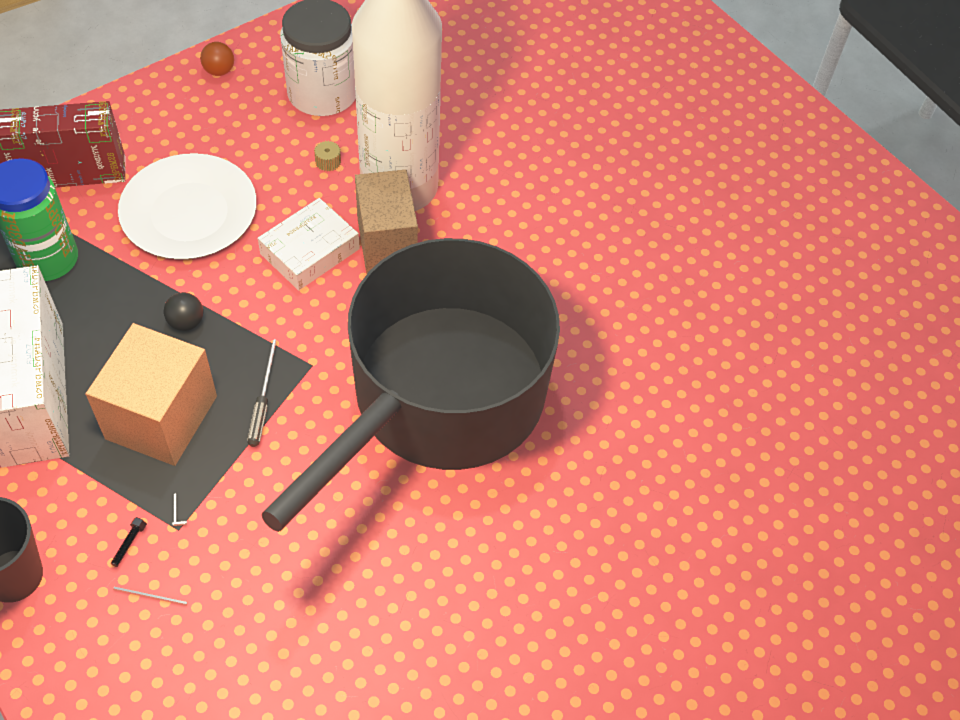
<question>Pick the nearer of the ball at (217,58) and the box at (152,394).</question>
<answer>the box</answer>
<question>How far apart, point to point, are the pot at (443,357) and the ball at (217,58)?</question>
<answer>approximately 0.48 meters</answer>
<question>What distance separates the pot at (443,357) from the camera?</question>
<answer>approximately 1.27 meters</answer>
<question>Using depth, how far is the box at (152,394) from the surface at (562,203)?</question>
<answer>approximately 0.52 meters</answer>
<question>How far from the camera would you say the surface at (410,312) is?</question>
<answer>approximately 1.29 meters</answer>
